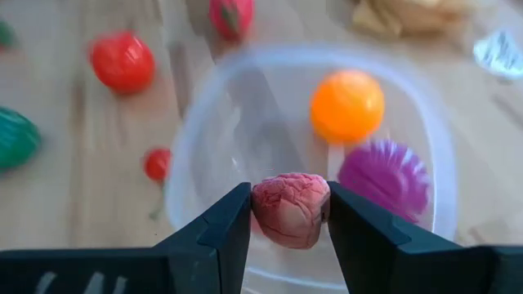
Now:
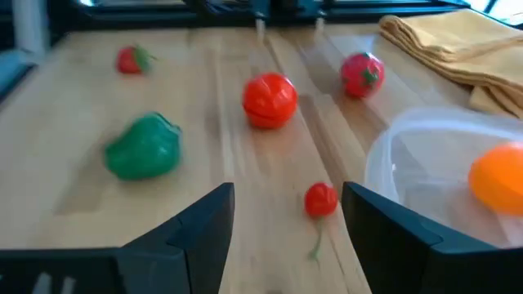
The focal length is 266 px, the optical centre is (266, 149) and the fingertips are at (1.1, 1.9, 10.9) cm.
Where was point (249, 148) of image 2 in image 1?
[112, 118]
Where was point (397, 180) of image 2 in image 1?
[241, 122]
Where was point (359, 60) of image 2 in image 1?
out of view
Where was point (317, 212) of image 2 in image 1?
[157, 176]
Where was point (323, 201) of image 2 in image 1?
[158, 167]
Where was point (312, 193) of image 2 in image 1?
[149, 160]
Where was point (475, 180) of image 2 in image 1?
[312, 116]
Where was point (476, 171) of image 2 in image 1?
[312, 107]
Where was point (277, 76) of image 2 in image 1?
[127, 37]
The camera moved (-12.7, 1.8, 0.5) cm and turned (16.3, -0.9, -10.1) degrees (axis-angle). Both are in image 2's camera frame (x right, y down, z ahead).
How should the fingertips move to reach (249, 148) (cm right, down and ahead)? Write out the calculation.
In image 1: (112, 118)
Lens distortion: small
Corrected for the turn = (112, 118) rotated by (-16.3, 0.9, 10.1) degrees = (120, 168)
Shift in x = 120 - 249 = -129 px
Pixels from centre = 120 - 266 = -146 px
Depth = (focal length × move right - pixels from centre × move ahead) / shift = (266 × (-12.7) - (-146) × 0.5) / (-129) = (-3378.2 - (-73)) / (-129) = -3305.2 / (-129) = 25.6 cm
Right of the camera = (x - centre x) × depth / focal length = (249 - 266) × 25.6 / 266 = -1.6 cm
Down from the camera = (y - centre y) × depth / focal length = (148 - 149) × 25.6 / 266 = -0.1 cm
From the fingertips = (right, down, depth) - fingertips = (-1.6, -0.1, 25.6) - (1.1, 1.9, 10.9) = (-2.7, -2.0, 14.7) cm
Between the fingers? no
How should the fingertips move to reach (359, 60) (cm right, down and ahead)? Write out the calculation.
In image 1: out of view, so can't triangulate
Depth ≈ 29.4 cm
Right of the camera = (x - centre x) × depth / focal length = (359 - 266) × 29.4 / 266 = 10.3 cm
Down from the camera = (y - centre y) × depth / focal length = (60 - 149) × 29.4 / 266 = -9.8 cm
From the fingertips = (right, down, depth) - fingertips = (10.3, -9.8, 29.4) - (1.1, 1.9, 10.9) = (9.2, -11.7, 18.5) cm
Between the fingers? no
